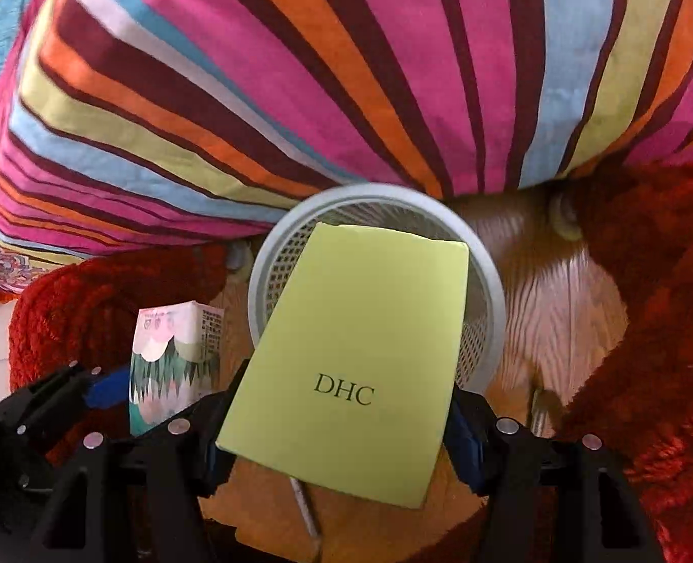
pixel of the box:
x=359, y=361
